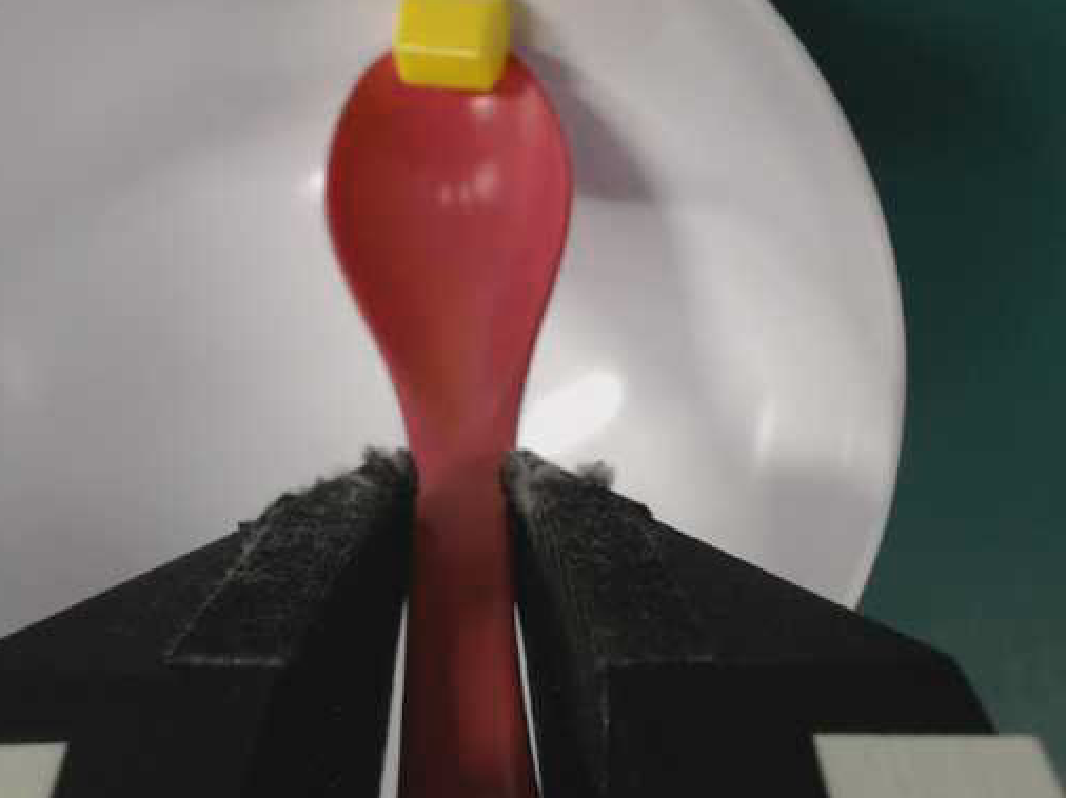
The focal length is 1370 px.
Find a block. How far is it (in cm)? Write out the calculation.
Pixel: (453, 36)
Endpoints: (395, 29), (508, 39)
Apparent size = √((508 - 395)² + (39 - 29)²) = 113 px
True size ≈ 1.6 cm
Distance = focal length × true size / apparent size = 1370 × 1.6 / 113 = 19.4 cm
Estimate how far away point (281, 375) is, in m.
0.249
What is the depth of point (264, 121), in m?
0.237
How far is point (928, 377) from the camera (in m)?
0.244
